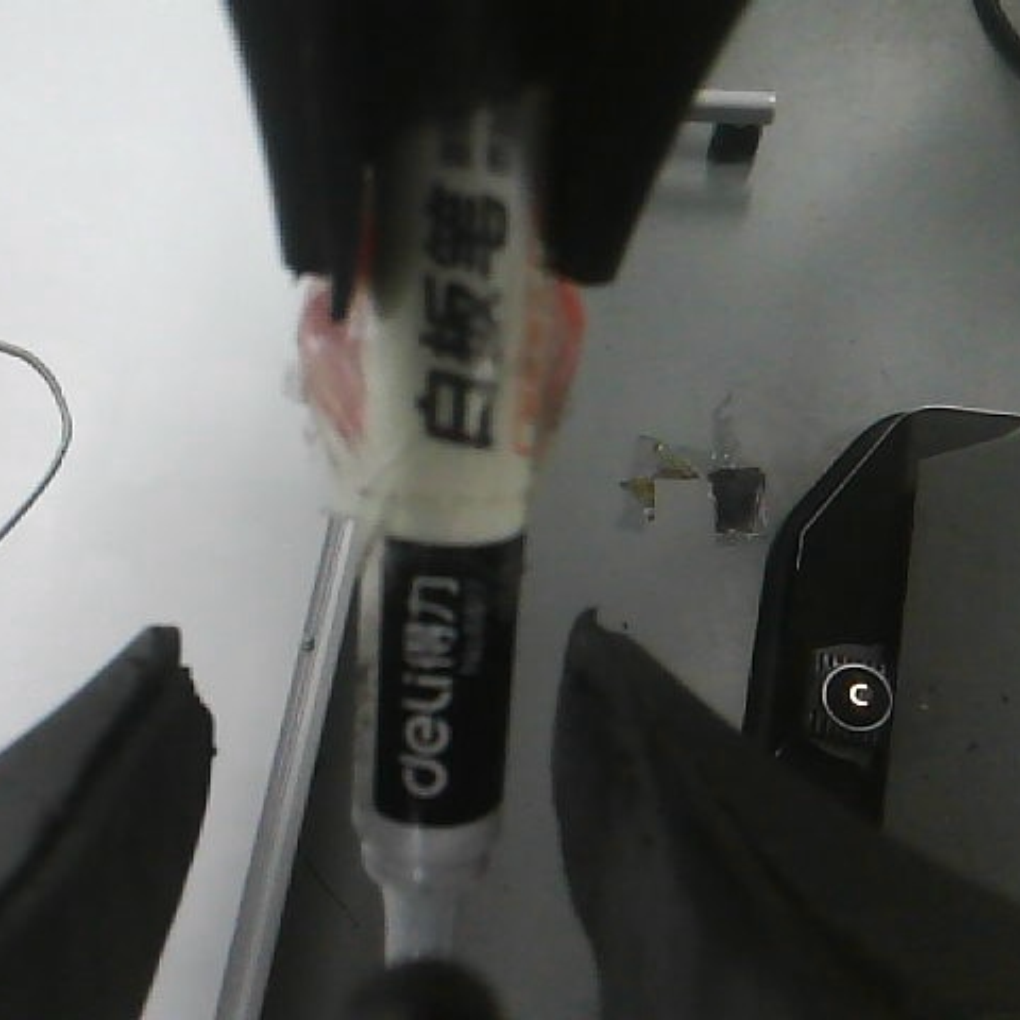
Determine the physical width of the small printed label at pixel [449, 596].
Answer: About 1.2 centimetres.
